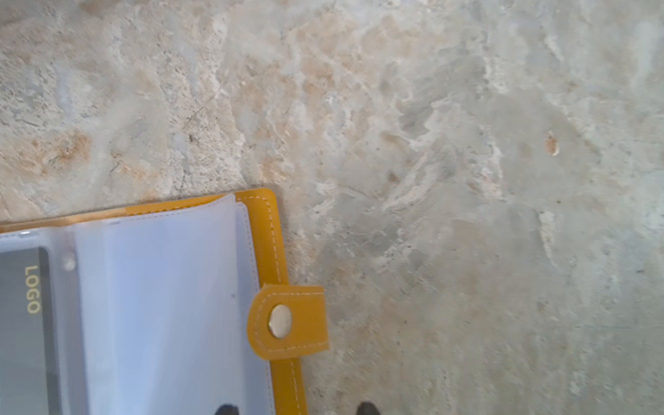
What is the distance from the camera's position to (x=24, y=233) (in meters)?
0.126

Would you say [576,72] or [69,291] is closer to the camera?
[69,291]

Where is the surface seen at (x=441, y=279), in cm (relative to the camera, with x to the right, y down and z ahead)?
(4.7, 3.0, 17.8)

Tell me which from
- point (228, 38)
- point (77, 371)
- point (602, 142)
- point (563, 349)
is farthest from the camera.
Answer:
point (602, 142)

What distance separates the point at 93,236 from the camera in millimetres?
135

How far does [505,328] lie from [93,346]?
0.170m

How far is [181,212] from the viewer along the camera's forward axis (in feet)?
0.484

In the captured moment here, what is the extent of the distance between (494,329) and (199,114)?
6.18 inches

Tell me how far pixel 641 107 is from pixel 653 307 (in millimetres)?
98

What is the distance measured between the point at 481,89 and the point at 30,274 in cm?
20.8

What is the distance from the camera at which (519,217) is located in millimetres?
194

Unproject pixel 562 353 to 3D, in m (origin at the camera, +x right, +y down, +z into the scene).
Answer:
(0.103, 0.062, 0.189)

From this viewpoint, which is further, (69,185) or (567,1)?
(567,1)

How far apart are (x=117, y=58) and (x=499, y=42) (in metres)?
0.184

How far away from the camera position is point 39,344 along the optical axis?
0.401ft

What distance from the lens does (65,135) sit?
142mm

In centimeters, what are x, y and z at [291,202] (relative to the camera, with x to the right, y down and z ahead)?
(-1.9, -0.1, 16.4)

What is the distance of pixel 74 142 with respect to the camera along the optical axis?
0.143 metres

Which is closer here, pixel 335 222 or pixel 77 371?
pixel 77 371

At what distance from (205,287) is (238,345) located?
0.024 m

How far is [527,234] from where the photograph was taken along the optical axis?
7.64 inches

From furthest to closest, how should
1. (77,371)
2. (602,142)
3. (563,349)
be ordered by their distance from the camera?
(602,142)
(563,349)
(77,371)

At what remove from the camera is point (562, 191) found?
0.204 m
